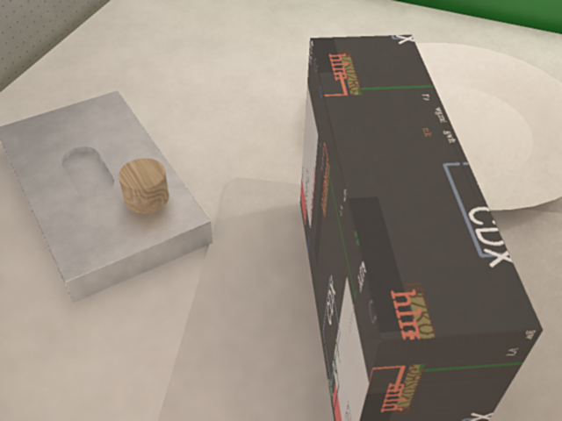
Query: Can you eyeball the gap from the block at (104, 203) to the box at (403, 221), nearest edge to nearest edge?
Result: 7.9 centimetres
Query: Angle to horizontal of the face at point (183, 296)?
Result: 0 deg
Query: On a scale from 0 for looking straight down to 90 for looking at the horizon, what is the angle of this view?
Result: 43 deg
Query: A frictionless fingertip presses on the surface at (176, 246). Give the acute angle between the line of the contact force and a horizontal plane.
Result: 0 deg
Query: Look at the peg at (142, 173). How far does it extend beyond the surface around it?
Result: 2.8 centimetres
